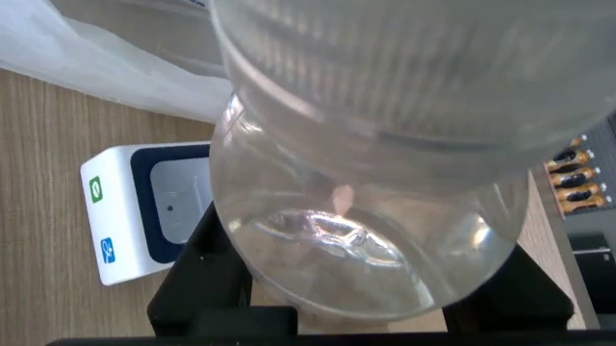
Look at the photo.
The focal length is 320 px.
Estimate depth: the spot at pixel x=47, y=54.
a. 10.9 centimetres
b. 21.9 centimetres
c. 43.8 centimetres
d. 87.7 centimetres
b
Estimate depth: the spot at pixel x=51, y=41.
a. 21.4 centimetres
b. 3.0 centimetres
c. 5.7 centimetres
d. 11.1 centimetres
a
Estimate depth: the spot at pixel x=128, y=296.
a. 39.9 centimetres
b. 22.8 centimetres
b
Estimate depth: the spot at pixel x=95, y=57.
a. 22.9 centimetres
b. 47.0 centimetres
a
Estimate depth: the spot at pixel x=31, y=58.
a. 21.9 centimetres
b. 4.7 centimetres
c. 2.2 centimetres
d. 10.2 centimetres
a
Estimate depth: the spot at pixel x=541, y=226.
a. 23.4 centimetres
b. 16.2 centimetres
a
